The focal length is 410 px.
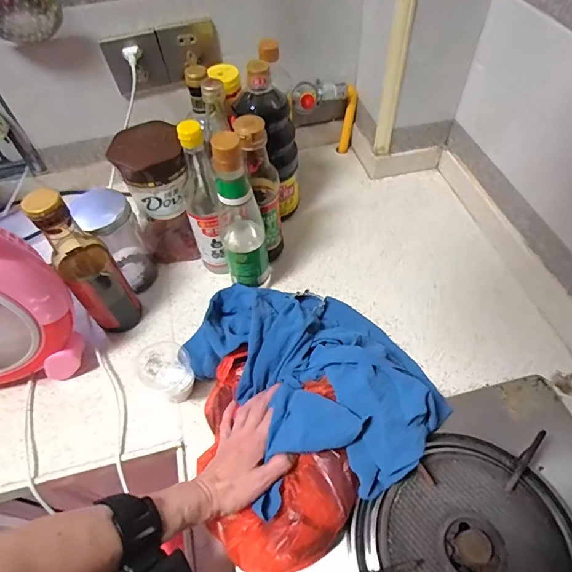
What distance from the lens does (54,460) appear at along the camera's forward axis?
0.516m

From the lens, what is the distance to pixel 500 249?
0.670m

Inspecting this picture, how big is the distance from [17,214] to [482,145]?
0.839 m

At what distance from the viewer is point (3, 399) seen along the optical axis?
56.8cm

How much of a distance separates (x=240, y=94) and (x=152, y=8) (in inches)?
7.39

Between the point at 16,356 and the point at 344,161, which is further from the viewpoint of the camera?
the point at 344,161

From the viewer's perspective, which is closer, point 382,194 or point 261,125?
point 261,125

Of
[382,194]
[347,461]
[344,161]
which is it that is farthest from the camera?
[344,161]

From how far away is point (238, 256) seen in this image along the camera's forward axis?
569 mm

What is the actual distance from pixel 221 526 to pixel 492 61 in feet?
2.389

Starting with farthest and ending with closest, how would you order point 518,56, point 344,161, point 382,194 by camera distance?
point 344,161
point 382,194
point 518,56

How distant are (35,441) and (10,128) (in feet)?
1.636

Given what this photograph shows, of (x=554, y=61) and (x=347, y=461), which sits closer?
(x=347, y=461)

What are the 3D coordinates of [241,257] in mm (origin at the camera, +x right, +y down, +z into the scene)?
(-62, -40, 566)

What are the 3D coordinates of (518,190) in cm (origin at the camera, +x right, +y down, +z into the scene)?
(34.5, -14.2, 60.4)

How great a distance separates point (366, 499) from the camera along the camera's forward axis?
42.9cm

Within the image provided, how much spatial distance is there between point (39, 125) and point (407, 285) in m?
0.678

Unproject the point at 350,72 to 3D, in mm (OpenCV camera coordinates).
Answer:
(124, -409, 780)

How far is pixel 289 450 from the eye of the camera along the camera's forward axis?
427mm

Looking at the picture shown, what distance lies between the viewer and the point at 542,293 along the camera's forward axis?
1.977 ft

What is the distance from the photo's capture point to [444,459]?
45.0 cm

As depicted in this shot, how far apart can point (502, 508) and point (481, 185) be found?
0.494 metres

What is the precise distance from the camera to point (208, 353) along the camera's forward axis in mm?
522
